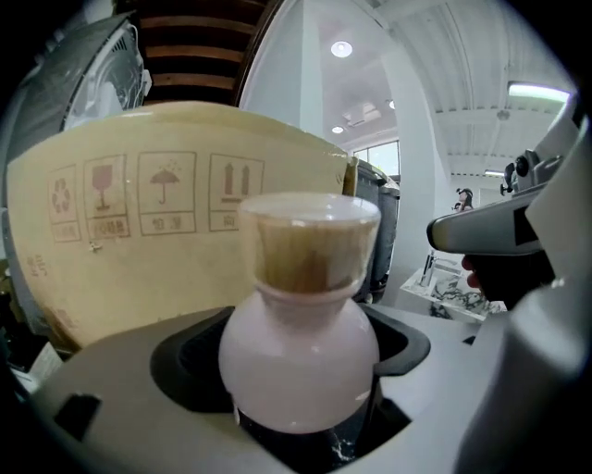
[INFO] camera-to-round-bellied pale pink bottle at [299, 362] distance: 5 centimeters
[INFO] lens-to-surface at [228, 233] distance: 12 centimeters
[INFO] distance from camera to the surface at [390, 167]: 447 centimeters
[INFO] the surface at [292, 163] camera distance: 14 centimeters
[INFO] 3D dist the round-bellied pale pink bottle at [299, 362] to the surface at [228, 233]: 12 centimeters
